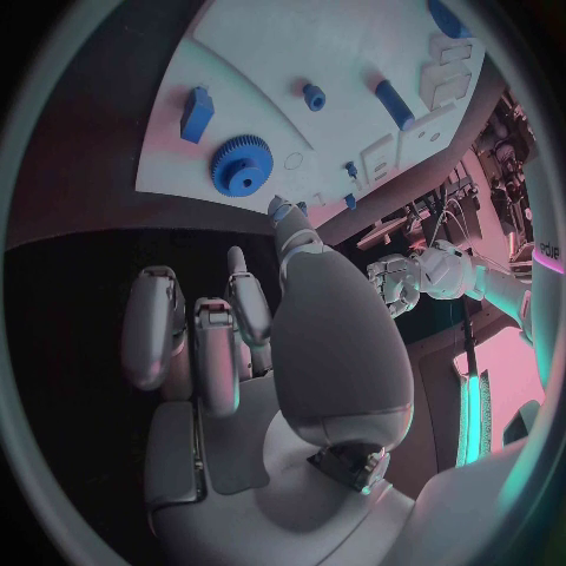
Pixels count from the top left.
the surface at (308, 105) z-depth (centimetres): 8.1
dist the gear at pixel (242, 165) to the surface at (308, 105) (centimetres): 6.8
the gear at pixel (242, 165) distance from lens (centimetres): 12.2
